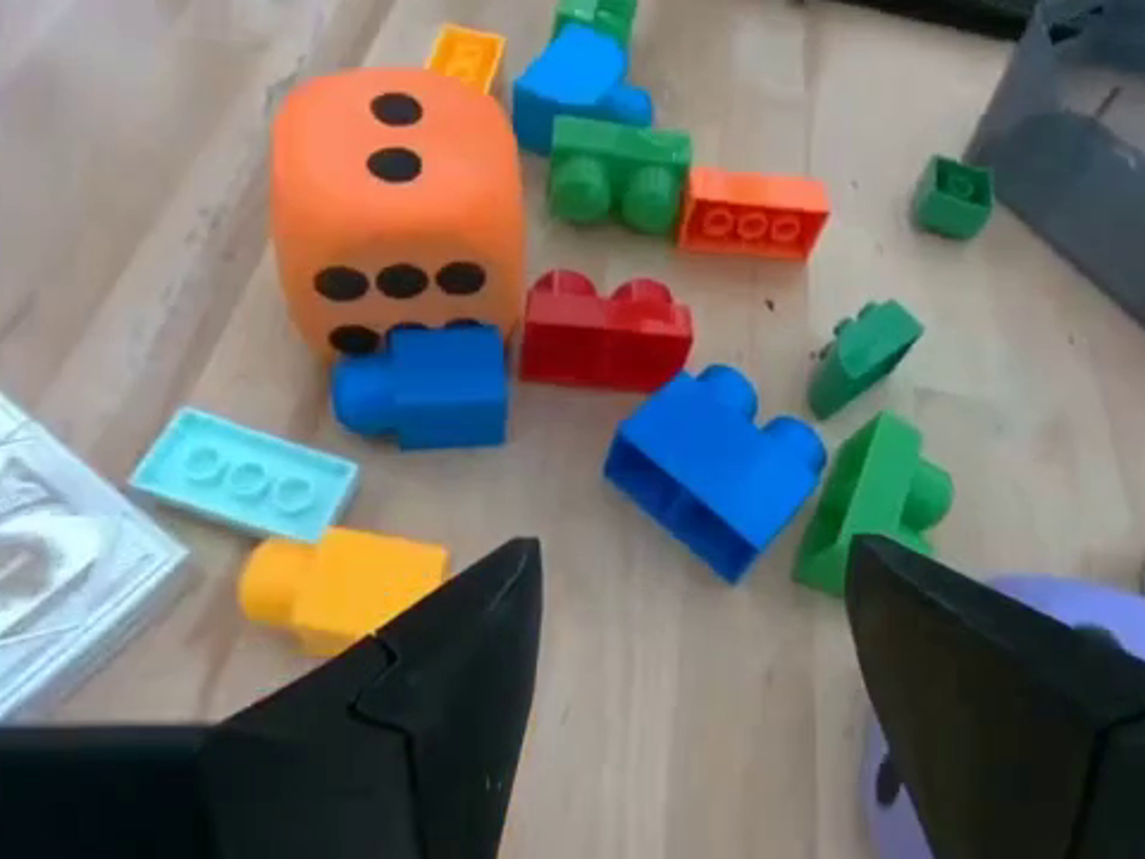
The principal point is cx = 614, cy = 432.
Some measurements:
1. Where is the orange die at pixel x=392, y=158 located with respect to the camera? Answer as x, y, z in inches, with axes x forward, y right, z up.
9.6, -2.8, 3.4
